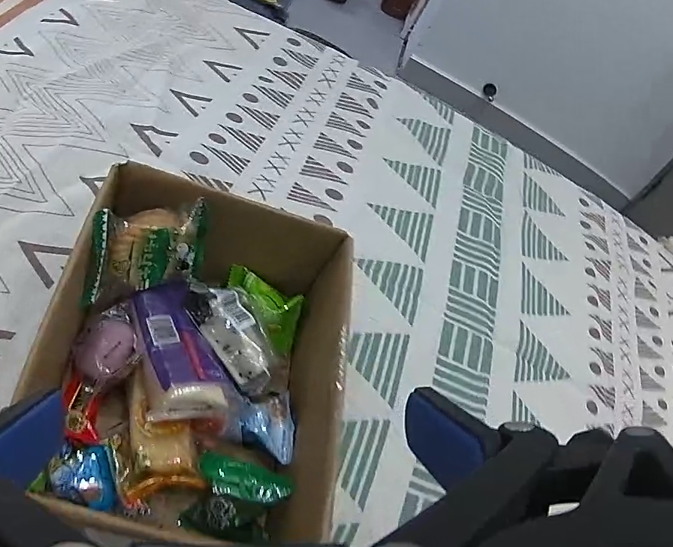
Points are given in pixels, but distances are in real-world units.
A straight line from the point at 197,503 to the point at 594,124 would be 1684mm long.
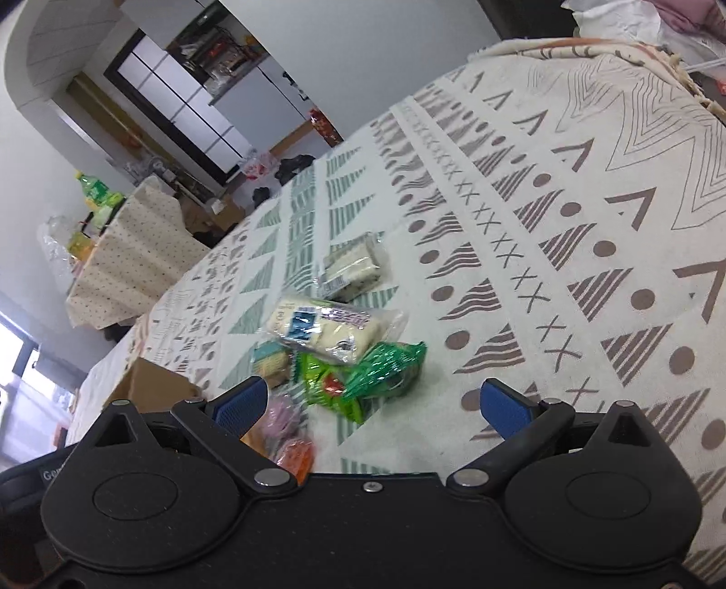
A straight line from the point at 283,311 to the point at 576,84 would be 370mm long.
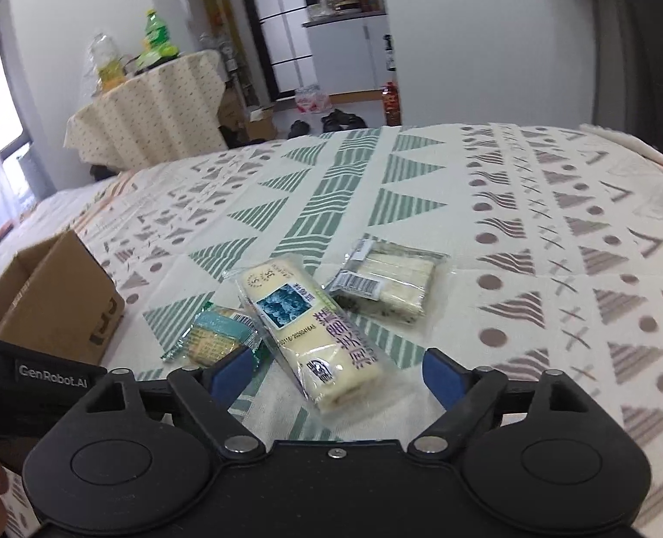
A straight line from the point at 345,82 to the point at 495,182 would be 2438mm long.
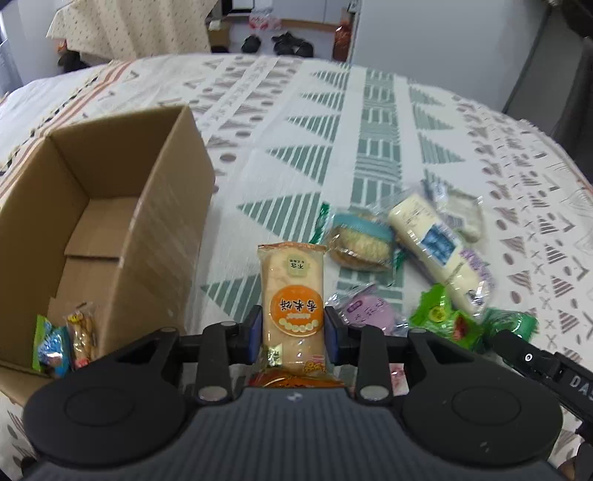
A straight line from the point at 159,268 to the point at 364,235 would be 147mm long.
